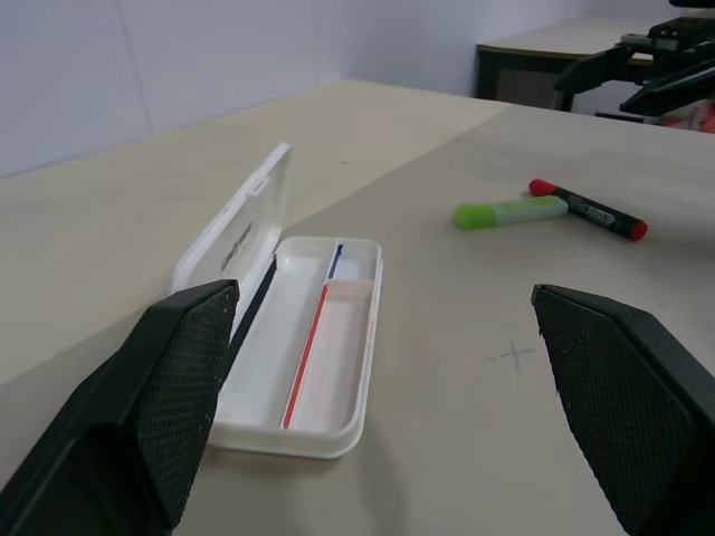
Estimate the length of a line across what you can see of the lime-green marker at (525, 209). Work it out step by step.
Actual size ≈ 10.9 cm
Endpoints: (453, 218), (568, 205)
Apparent size = sqrt((568 - 453)^2 + (218 - 205)^2) = 116 px
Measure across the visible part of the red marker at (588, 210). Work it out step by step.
Actual size ≈ 11.5 cm
Endpoints: (529, 186), (644, 233)
Apparent size = sqrt((644 - 529)^2 + (233 - 186)^2) = 124 px
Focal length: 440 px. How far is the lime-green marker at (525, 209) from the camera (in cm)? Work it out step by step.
Distance = focal length * actual size / apparent size = 440 * 10.9 / 116 = 41.3 cm
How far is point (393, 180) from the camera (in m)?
0.499
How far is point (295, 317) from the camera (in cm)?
29.7
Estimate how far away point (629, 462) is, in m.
0.068
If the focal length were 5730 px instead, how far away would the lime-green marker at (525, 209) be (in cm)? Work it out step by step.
Distance = focal length * actual size / apparent size = 5730 * 10.9 / 116 = 538.4 cm
